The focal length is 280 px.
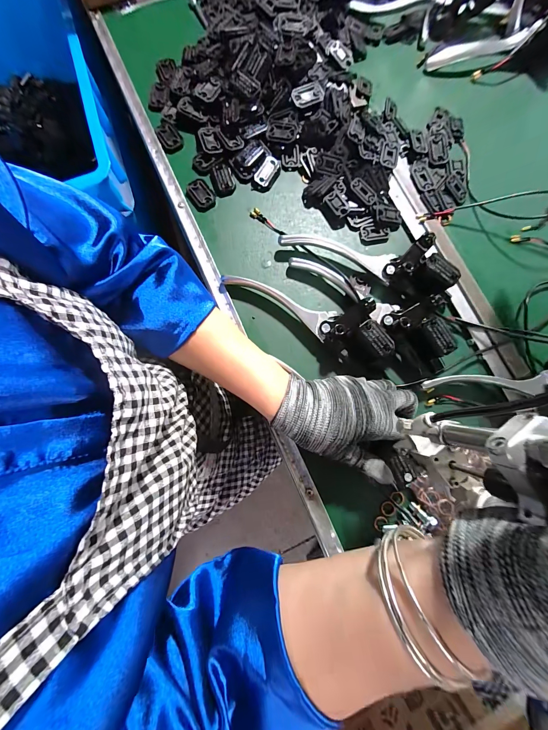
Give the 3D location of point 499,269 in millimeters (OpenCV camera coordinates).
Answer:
(298, -126, 364)

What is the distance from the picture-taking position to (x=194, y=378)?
33.3cm

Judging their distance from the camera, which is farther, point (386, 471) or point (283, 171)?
point (283, 171)

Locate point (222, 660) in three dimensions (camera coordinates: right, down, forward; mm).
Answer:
(-31, 179, 168)

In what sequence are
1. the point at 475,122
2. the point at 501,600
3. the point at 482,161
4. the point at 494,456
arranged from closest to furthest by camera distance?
1. the point at 501,600
2. the point at 494,456
3. the point at 475,122
4. the point at 482,161

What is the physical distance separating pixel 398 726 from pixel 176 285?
16.06 inches

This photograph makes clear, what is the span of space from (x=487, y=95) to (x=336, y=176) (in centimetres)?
31.5

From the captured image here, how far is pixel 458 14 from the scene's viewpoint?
39.0cm

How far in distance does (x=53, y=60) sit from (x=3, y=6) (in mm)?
96

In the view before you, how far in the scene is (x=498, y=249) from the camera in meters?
0.364

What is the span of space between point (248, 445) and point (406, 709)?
288 millimetres

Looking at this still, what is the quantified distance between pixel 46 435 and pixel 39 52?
34.13 inches

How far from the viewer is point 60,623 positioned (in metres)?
0.134

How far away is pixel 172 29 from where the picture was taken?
1.428 feet

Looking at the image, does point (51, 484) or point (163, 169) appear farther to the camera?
point (163, 169)

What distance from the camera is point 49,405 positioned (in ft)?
0.511

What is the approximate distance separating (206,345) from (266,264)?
0.161 m

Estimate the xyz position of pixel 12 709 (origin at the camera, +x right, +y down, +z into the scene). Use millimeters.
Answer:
(-106, 140, 112)

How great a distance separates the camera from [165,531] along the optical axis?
199 millimetres

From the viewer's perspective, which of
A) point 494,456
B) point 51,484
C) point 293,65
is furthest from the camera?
point 293,65

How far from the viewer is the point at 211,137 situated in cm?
36.5

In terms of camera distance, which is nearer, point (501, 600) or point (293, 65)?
point (501, 600)

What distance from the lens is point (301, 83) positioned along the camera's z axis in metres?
0.370
